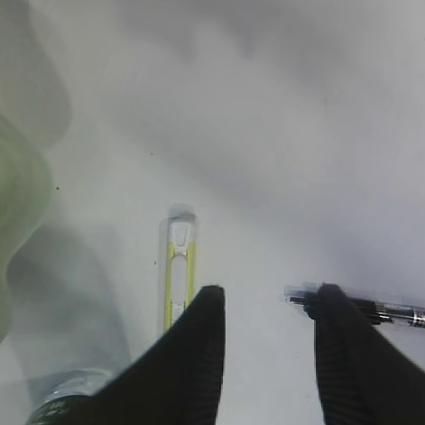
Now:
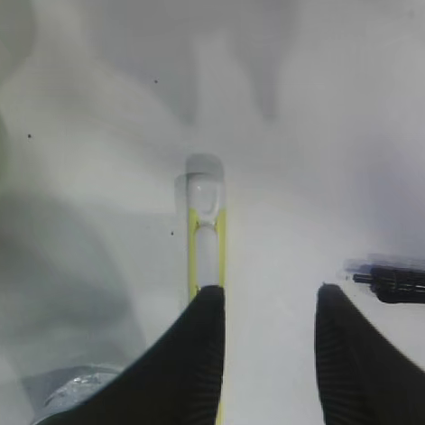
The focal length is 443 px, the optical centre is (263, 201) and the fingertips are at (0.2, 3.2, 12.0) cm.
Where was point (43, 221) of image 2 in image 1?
[61, 248]
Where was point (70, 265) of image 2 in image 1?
[77, 284]
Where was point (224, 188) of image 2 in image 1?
[194, 228]
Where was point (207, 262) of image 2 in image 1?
[179, 284]
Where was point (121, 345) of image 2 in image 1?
[110, 352]
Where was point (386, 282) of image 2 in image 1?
[315, 303]
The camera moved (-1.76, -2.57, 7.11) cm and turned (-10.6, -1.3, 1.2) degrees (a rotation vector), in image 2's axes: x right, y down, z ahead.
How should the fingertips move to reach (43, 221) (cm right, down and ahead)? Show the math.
Same point in image 1: (61, 248)
Lens distortion: small
Without the rotation = (61, 248) rotated by (10.6, 1.3, -1.2) degrees = (74, 170)
Parallax in y = 170 - 221 = -51 px
Pixels from centre = 170 - 201 = -31 px
Depth = (focal length * move down - pixels from centre * move ahead) / parallax = (443 * (-2.57) - (-31) * 7.11) / (-51) = (-1138.51 - (-220.41)) / (-51) = -918.1 / (-51) = 18.0 cm
Right of the camera = (x - centre x) * depth / focal length = (43 - 263) * 18.0 / 443 = -8.9 cm
Down from the camera = (y - centre y) * depth / focal length = (221 - 201) * 18.0 / 443 = 0.8 cm
From the fingertips = (right, down, depth) - fingertips = (-8.9, 0.8, 18.0) - (0.2, 3.2, 12.0) = (-9.1, -2.4, 6.0) cm
Would the fingertips close on that exact spot? no
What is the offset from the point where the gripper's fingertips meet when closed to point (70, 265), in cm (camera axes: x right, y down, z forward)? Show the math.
Same point in image 1: (77, 284)
Lens distortion: small
Without the rotation = (77, 284) rotated by (10.6, 1.3, -1.2) degrees = (93, 204)
Parallax in y = 204 - 265 = -61 px
Pixels from centre = 204 - 201 = 3 px
Depth = (focal length * move down - pixels from centre * move ahead) / parallax = (443 * (-2.57) - 3 * 7.11) / (-61) = (-1138.51 - 21.33) / (-61) = -1159.84 / (-61) = 19.0 cm
Right of the camera = (x - centre x) * depth / focal length = (70 - 263) * 19.0 / 443 = -8.3 cm
Down from the camera = (y - centre y) * depth / focal length = (265 - 201) * 19.0 / 443 = 2.7 cm
From the fingertips = (right, down, depth) - fingertips = (-8.3, 2.7, 19.0) - (0.2, 3.2, 12.0) = (-8.5, -0.5, 7.0) cm
Would the fingertips close on that exact spot? no
